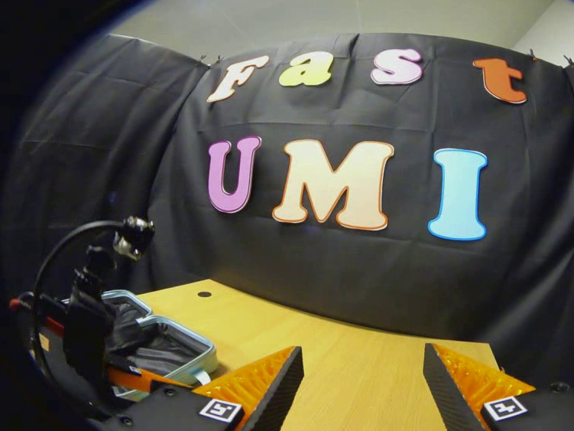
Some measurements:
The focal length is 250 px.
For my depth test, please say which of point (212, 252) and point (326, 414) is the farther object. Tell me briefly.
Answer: Probably point (212, 252).
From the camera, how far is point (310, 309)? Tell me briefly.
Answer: Roughly 74.9 centimeters.
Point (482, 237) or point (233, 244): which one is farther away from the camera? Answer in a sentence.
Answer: That would be point (233, 244).
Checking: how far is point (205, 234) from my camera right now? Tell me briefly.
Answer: About 95.1 centimeters.
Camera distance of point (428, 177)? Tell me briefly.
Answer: Roughly 61.2 centimeters.
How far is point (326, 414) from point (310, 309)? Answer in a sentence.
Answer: I get 44.9 centimeters.
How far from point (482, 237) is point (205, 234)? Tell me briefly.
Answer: Looks like 96.5 centimeters.
